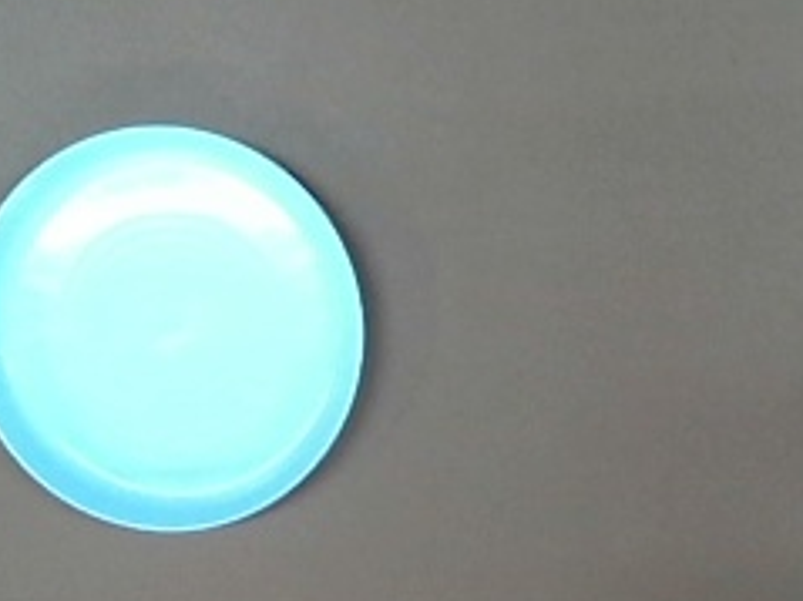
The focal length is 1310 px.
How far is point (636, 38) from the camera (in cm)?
57.8
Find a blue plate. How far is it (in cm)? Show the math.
Location: (162, 300)
Opposite edges: (164, 129), (164, 528)
Size in the image = 528 - 129 = 399 px
Actual size ~ 18.2 cm
Distance = focal length * actual size / size in the image = 1310 * 18.2 / 399 = 59.8 cm
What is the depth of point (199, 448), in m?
0.615
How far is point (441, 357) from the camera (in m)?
0.608
